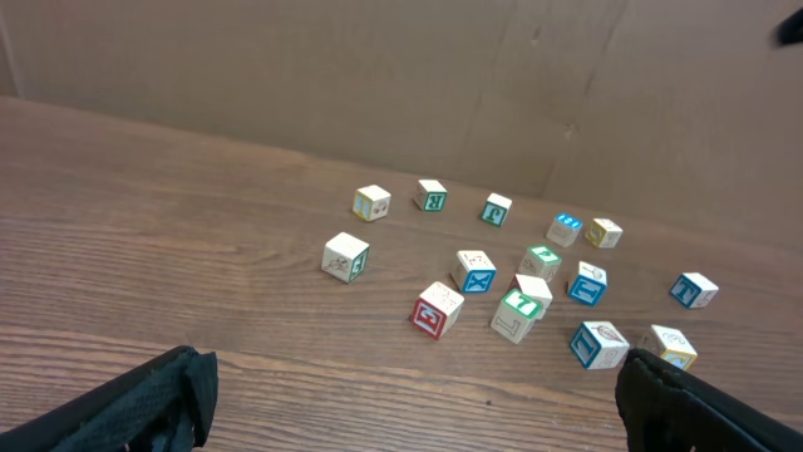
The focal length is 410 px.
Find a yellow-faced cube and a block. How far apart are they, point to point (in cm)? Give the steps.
Yellow-faced cube: at (604, 232), depth ≈ 53.9 cm
Block: at (597, 344), depth ≈ 33.8 cm
Difference in the image plane ≈ 13.9 cm
Depth difference = 53.9 - 33.8 = 20.1 cm
Distance = √(difference in the image plane² + depth difference²) = √(13.9² + 20.1²) = 24.4 cm
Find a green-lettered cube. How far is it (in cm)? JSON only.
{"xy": [430, 195], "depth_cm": 51.3}
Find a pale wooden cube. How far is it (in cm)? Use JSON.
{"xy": [665, 340], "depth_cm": 36.0}
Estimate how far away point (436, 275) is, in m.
0.415
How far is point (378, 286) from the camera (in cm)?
37.9
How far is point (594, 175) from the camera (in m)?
0.643
